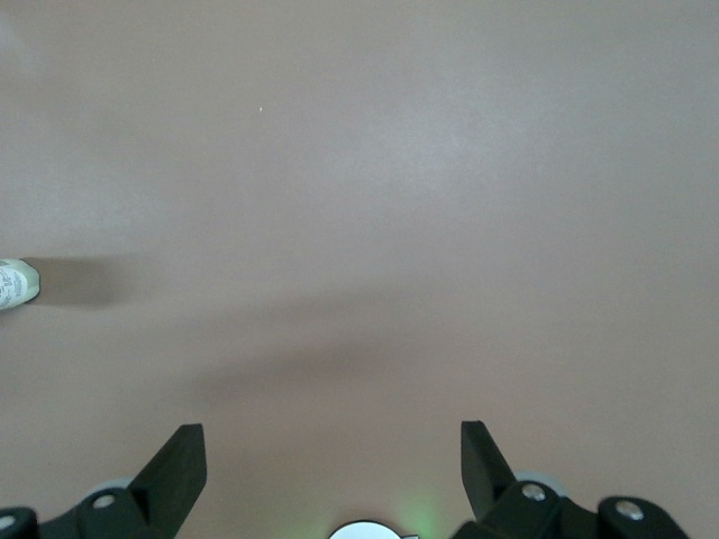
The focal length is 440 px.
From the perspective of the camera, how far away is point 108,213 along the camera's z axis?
0.667 meters

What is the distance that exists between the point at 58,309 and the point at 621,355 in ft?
2.942

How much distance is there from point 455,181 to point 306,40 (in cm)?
29.7

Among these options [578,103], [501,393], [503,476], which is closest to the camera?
[503,476]

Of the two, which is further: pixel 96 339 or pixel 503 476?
pixel 96 339

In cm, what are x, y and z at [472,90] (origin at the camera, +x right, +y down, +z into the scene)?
(16.0, -26.3, 62.8)

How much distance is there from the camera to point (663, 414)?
68.9cm

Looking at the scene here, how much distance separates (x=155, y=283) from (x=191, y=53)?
0.350 meters

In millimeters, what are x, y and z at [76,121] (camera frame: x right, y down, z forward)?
(-430, -225, 648)

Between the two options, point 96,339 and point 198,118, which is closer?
point 198,118

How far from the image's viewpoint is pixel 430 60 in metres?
0.624

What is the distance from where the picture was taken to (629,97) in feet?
2.047

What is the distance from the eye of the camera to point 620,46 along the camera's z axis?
0.614 metres

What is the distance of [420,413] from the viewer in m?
0.700

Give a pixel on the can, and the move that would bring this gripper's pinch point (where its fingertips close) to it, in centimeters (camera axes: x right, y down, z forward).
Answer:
(17,284), offset (-49.9, -4.0, 47.2)

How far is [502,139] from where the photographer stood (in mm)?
637

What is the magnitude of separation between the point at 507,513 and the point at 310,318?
594 mm

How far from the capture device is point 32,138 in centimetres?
65.4
